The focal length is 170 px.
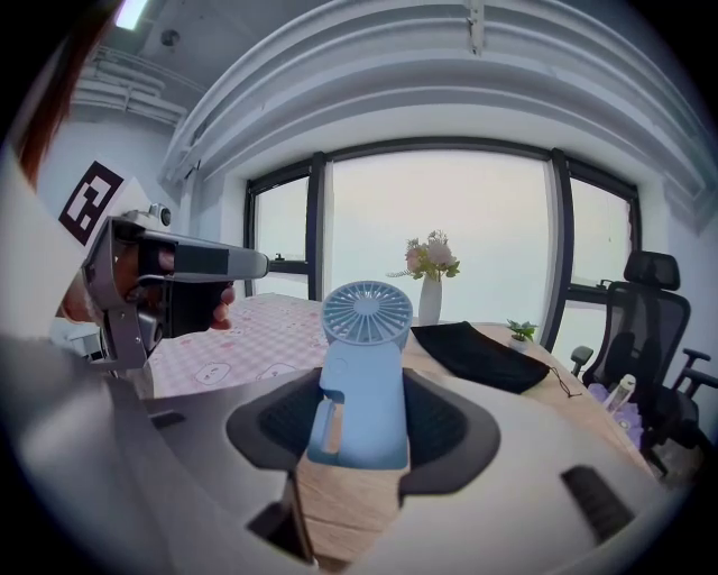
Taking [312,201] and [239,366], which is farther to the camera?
[312,201]

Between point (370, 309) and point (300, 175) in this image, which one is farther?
point (300, 175)

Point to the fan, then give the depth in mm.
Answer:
(365,382), 95 mm

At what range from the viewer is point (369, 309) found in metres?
0.13

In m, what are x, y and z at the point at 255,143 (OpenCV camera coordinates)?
(-0.904, -1.215, 1.021)

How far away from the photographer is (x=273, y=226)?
147.5 centimetres

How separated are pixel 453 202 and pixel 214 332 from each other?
135.1 cm

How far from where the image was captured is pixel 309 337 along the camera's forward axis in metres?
0.49

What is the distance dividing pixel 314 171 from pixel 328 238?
55.2 centimetres

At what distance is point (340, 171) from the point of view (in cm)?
117.0

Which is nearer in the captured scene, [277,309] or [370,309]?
[370,309]

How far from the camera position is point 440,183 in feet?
3.07

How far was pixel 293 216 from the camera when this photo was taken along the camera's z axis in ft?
4.47

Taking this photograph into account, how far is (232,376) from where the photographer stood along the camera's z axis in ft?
0.92

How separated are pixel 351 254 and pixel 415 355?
96.1 cm

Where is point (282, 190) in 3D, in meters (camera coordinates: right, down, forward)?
(-0.748, -0.903, 1.360)

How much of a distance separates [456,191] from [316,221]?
984mm

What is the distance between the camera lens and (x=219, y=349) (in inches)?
14.22
